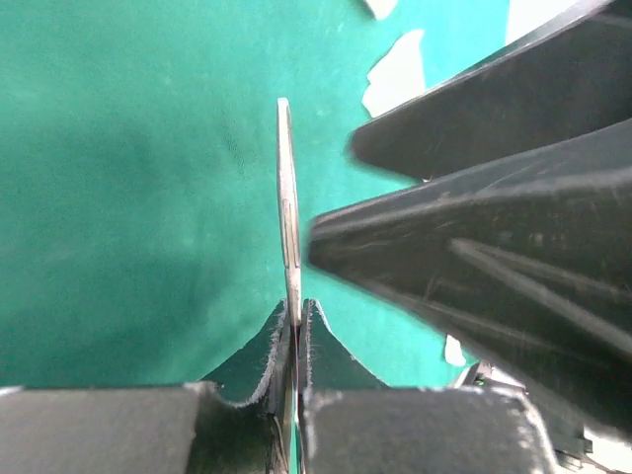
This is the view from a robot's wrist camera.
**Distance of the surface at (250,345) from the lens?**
Around 9.7 centimetres

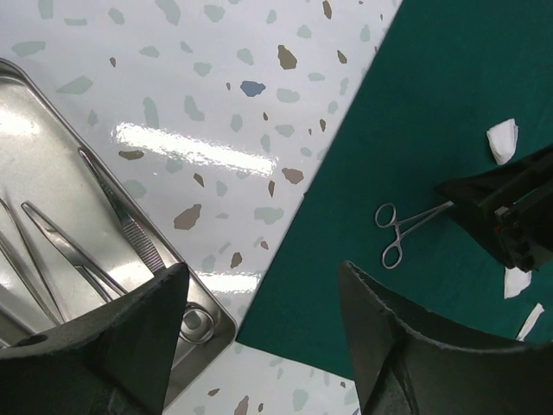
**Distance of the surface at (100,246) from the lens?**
Around 20.2 centimetres

